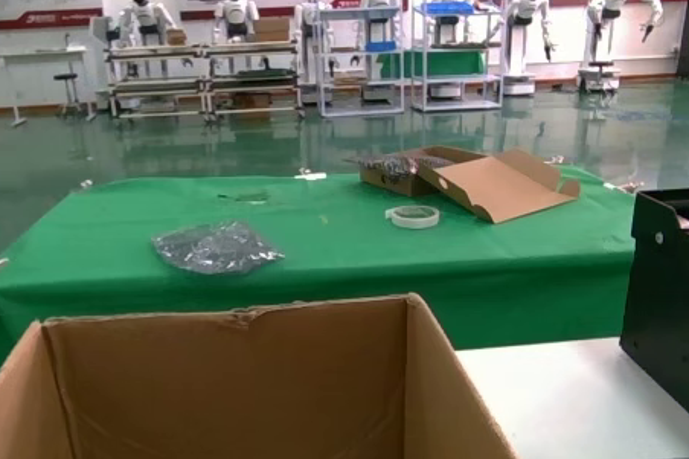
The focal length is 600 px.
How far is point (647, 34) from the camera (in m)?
6.898
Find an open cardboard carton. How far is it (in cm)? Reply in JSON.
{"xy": [479, 179], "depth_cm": 115.7}
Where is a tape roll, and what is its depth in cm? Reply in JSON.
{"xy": [410, 215], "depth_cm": 107.8}
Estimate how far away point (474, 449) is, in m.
0.280
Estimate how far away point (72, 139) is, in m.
5.989
